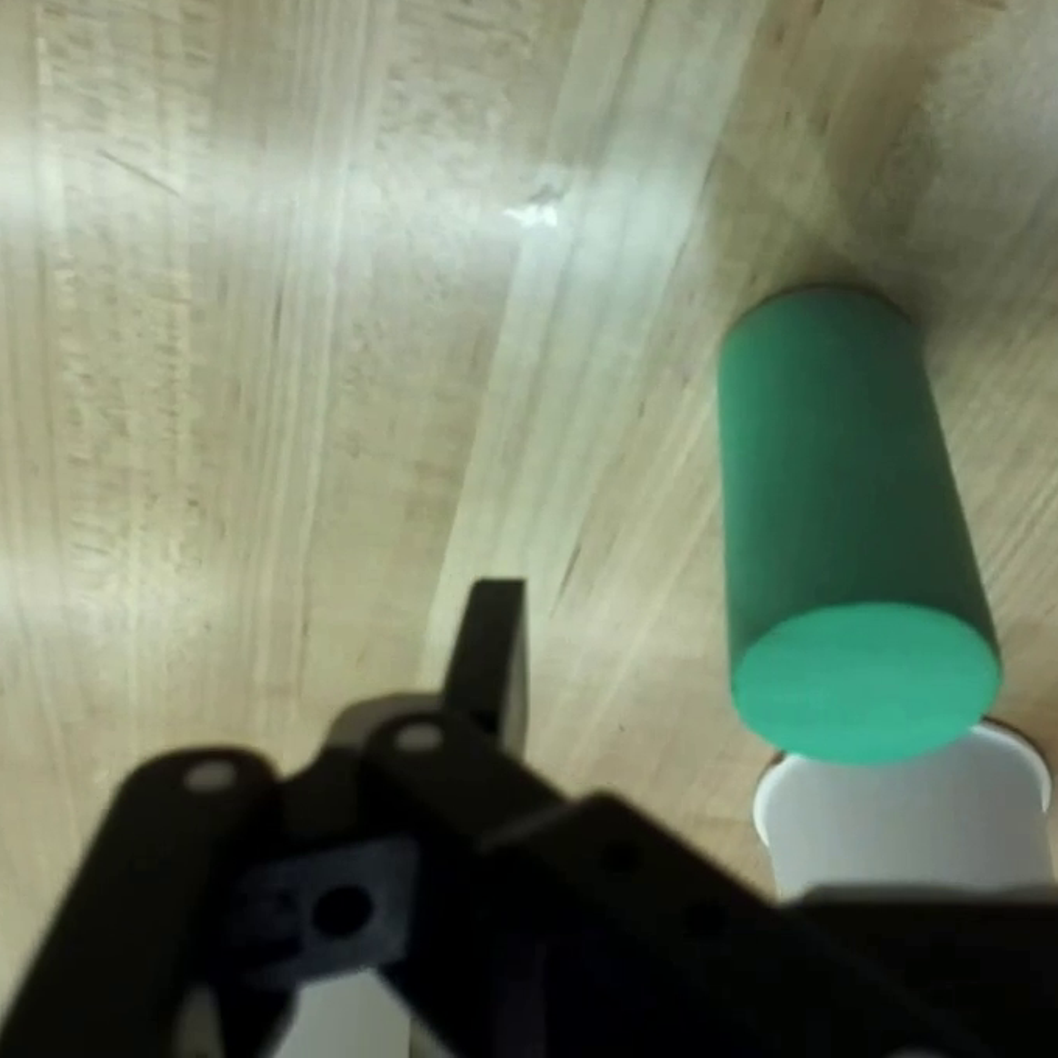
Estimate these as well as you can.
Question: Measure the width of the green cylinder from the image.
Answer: ~3.5 cm

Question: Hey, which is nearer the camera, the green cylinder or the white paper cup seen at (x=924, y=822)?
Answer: The green cylinder

